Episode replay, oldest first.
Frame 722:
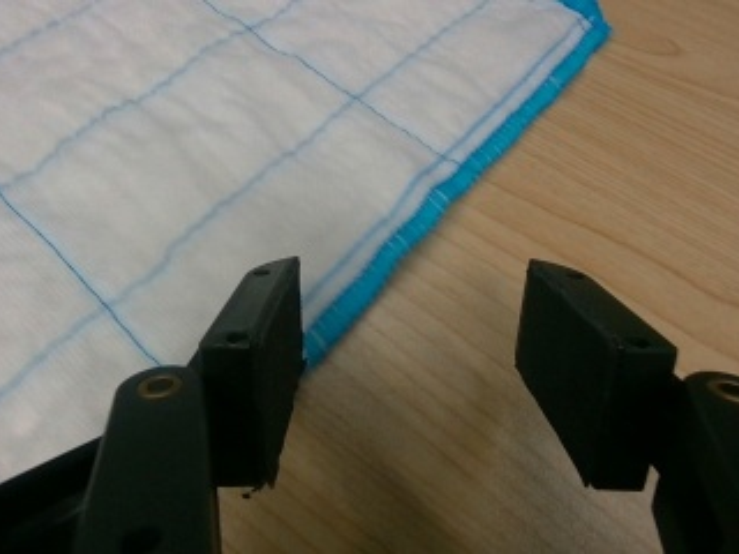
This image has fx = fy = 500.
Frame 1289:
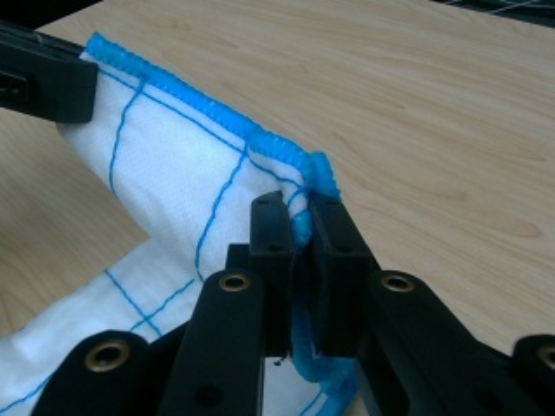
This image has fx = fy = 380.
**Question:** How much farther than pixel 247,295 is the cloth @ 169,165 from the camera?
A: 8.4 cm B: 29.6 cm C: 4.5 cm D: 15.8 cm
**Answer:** C

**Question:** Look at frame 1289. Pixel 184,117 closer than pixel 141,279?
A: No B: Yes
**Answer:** B

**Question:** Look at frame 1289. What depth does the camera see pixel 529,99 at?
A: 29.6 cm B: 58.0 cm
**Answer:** A

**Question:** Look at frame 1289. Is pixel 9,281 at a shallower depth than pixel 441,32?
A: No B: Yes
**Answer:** B

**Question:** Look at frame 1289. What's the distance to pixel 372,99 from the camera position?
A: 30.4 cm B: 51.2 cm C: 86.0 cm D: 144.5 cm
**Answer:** A

